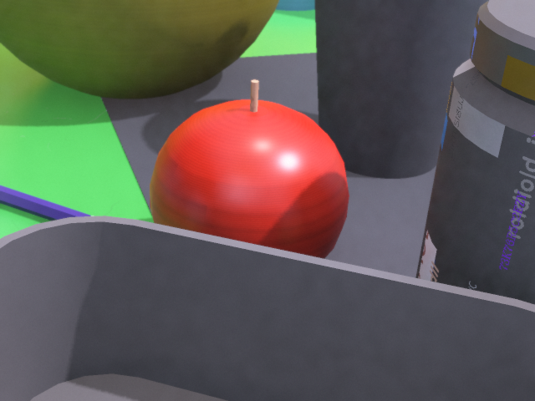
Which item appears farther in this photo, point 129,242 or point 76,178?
point 76,178

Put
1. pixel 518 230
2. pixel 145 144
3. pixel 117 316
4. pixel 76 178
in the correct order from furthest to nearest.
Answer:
pixel 145 144 → pixel 76 178 → pixel 117 316 → pixel 518 230

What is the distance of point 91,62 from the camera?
14.27 inches

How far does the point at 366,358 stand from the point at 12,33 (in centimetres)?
25.9

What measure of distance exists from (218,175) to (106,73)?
16.7 cm

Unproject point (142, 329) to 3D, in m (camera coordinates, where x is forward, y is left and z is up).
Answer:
(0.209, 0.035, -0.036)

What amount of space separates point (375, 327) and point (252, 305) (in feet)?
0.10

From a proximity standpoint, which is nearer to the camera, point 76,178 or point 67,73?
point 76,178

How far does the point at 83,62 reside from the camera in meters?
0.36

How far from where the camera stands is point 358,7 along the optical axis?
11.97 inches

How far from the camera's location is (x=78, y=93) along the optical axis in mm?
416

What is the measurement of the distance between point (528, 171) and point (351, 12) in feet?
0.50

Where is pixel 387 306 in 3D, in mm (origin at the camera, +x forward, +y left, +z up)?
(182, -29, -26)

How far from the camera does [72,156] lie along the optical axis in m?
0.35

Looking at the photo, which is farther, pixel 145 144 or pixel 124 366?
pixel 145 144

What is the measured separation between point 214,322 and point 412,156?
16.9cm

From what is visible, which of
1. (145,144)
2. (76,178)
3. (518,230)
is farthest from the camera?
(145,144)

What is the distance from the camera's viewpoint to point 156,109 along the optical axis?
402 millimetres

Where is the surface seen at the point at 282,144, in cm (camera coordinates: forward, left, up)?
(23.2, -0.5, 1.8)

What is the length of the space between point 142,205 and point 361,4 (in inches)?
4.82

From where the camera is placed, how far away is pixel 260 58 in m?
0.48

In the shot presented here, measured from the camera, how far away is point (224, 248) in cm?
18.8

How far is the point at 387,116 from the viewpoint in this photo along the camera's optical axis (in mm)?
326
